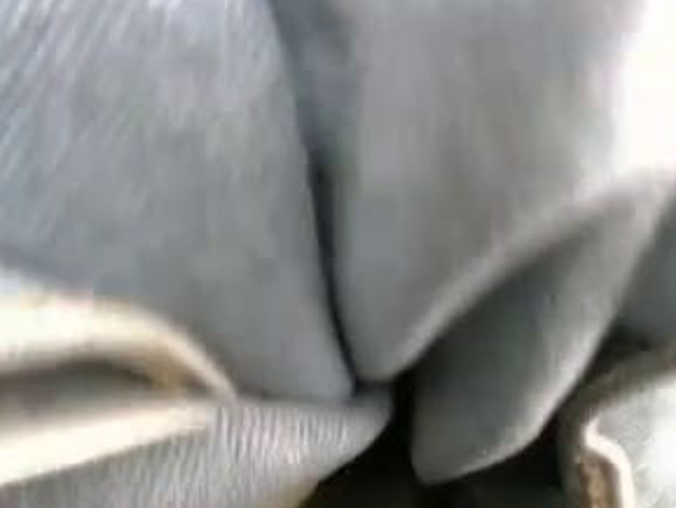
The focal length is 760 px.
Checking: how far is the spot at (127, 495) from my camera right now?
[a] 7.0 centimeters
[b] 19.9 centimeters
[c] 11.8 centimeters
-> a
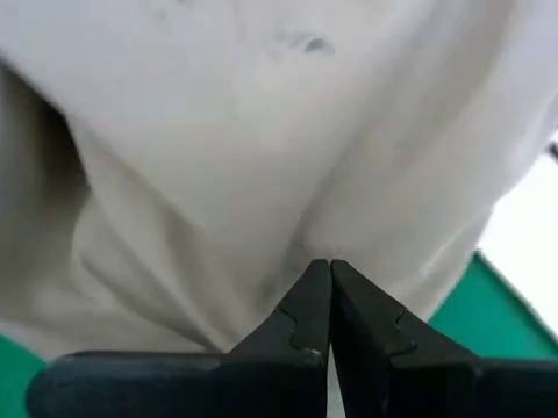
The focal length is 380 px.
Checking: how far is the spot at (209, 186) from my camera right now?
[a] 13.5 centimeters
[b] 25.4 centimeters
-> a
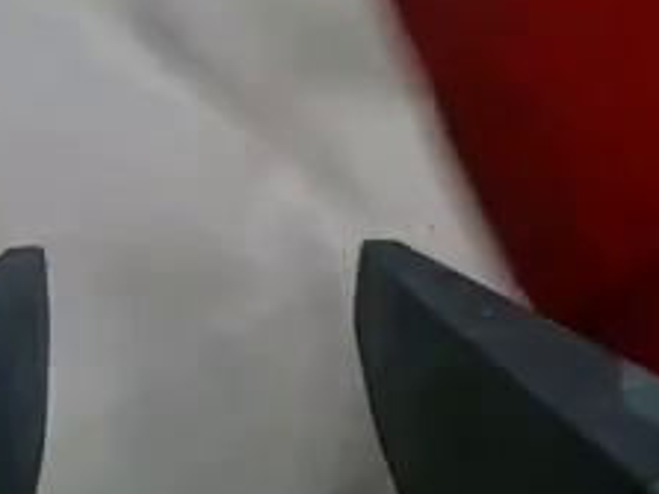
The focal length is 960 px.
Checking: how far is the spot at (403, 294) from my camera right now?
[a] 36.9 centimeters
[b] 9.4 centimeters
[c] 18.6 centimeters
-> b
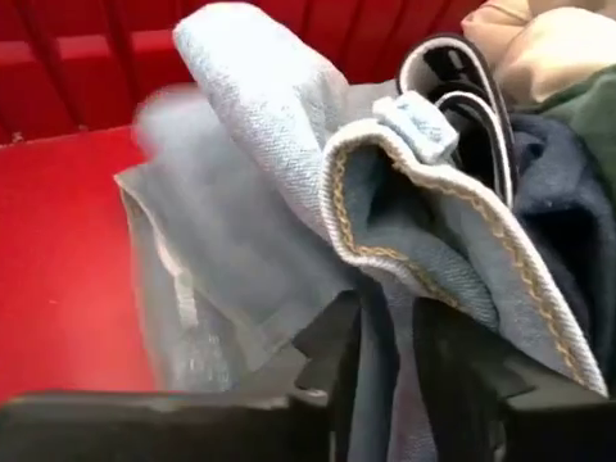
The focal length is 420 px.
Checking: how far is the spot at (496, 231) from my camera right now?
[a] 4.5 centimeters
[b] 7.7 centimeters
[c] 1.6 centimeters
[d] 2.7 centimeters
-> b
